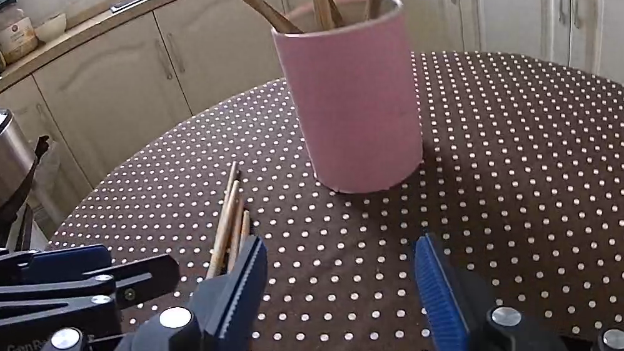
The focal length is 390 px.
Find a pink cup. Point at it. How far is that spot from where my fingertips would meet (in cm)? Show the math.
Where the fingertips would meet: pixel (344, 252), depth: about 12.9 cm
Pink cup: pixel (351, 81), depth: about 20.7 cm
Forward = object depth - fingertip depth = 20.7 - 12.9 = 7.8 cm
Right of the fingertips: about 0.4 cm
Down from the fingertips: about -7.2 cm
Distance = sqrt(forward^2 + right^2 + down^2) = sqrt(7.8^2 + 0.4^2 + (-7.2)^2) = 10.6 cm
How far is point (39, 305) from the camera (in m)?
0.09
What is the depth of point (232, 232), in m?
0.24
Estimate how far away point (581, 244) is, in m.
0.17
